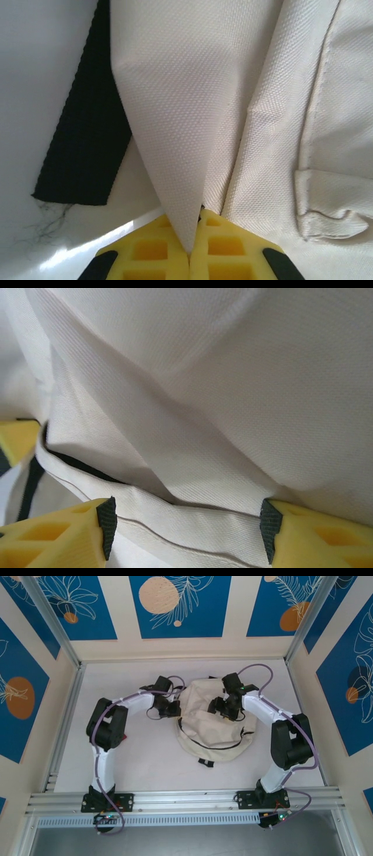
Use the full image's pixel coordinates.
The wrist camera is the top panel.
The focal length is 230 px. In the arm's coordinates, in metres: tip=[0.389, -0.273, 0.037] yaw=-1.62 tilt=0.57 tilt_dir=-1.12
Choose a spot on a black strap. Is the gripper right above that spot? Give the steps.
Black strap: at (87, 135)
Going straight down, the gripper lands at: (180, 212)
Offset right in the image ≈ -0.034 m
Offset up in the image ≈ 0.038 m
Image right, in the arm's axes = (cos(yaw), sin(yaw)) = (cos(-1.62), sin(-1.62)) = (-0.049, -0.999)
Image up, in the arm's axes = (-sin(yaw), cos(yaw)) = (0.999, -0.049)
Move = offset right * image right + offset up * image up = -0.034 * (-0.049, -0.999) + 0.038 * (0.999, -0.049) = (0.040, 0.032) m
Target = tip + move = (0.389, -0.273) + (0.040, 0.032) = (0.429, -0.241) m
Distance to move = sqrt(0.040^2 + 0.032^2) = 0.051 m
Lined up (within 0.02 m)? 0.051 >= 0.02, so no
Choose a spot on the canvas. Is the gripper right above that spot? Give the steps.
Canvas: at (175, 117)
Going straight down, the gripper lands at: (180, 212)
Offset right in the image ≈ -0.010 m
Offset up in the image ≈ 0.045 m
Image right, in the arm's axes = (cos(yaw), sin(yaw)) = (cos(-1.62), sin(-1.62)) = (-0.049, -0.999)
Image up, in the arm's axes = (-sin(yaw), cos(yaw)) = (0.999, -0.049)
Move = offset right * image right + offset up * image up = -0.010 * (-0.049, -0.999) + 0.045 * (0.999, -0.049) = (0.045, 0.008) m
Target = tip + move = (0.389, -0.273) + (0.045, 0.008) = (0.434, -0.265) m
Distance to move = sqrt(0.045^2 + 0.008^2) = 0.046 m
Lined up (within 0.02 m)? 0.046 >= 0.02, so no
